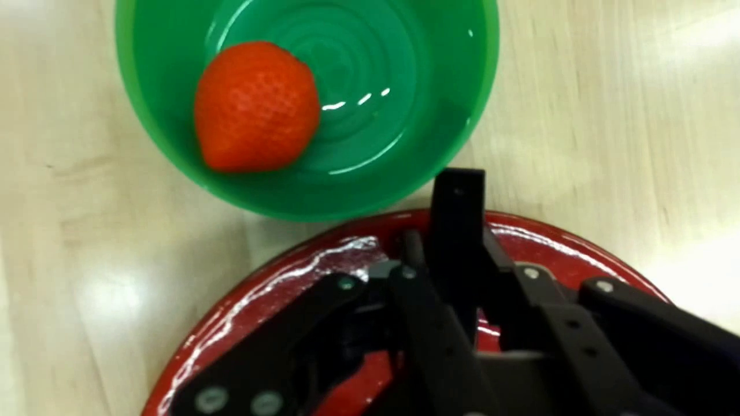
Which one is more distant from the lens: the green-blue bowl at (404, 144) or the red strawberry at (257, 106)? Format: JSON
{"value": "green-blue bowl"}

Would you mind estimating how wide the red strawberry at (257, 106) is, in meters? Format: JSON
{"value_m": 0.043}

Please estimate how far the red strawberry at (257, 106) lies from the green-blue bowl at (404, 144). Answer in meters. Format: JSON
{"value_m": 0.067}

